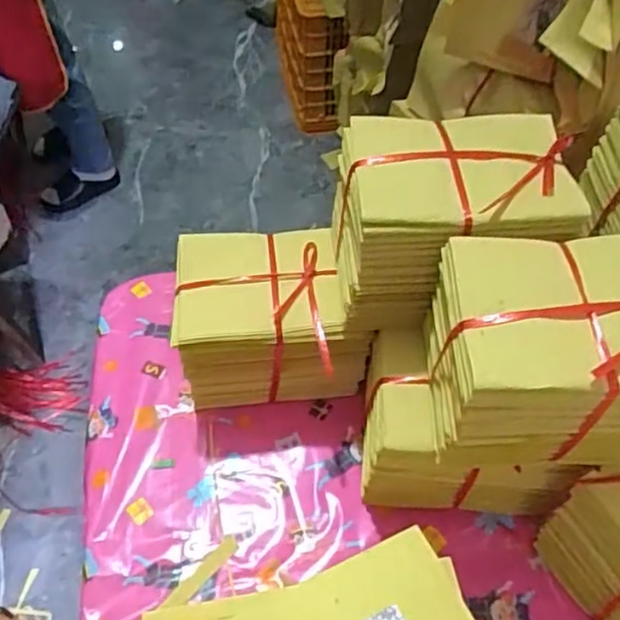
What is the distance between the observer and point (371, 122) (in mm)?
514

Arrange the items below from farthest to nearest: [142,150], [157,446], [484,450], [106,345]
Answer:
[142,150] → [106,345] → [157,446] → [484,450]

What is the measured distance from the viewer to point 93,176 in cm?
175.9

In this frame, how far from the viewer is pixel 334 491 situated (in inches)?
23.49

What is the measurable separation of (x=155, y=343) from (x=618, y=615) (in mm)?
477

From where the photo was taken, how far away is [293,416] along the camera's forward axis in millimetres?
641

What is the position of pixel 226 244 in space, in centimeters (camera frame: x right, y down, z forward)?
(-7.6, -5.9, 60.1)

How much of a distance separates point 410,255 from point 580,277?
11.3 cm

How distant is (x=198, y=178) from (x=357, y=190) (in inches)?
57.65

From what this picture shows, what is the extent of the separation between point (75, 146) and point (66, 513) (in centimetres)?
91.9

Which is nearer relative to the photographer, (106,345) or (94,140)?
(106,345)

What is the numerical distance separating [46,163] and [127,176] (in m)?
0.211

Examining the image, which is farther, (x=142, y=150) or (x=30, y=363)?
(x=142, y=150)

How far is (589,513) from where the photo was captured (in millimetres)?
469

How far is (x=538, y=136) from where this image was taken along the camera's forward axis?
483 millimetres

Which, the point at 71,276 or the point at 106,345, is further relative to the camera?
the point at 71,276

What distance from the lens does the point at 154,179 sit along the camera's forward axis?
1.831 meters

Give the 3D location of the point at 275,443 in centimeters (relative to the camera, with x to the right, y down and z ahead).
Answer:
(-3.3, 12.6, 62.4)

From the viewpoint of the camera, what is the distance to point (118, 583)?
0.549 m

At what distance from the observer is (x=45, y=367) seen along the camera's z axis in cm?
151.1

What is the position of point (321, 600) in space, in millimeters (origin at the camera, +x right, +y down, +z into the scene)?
(8, 203, 460)

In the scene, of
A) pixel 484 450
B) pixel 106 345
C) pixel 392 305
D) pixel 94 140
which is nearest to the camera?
pixel 484 450

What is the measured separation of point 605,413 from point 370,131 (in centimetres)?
26.6
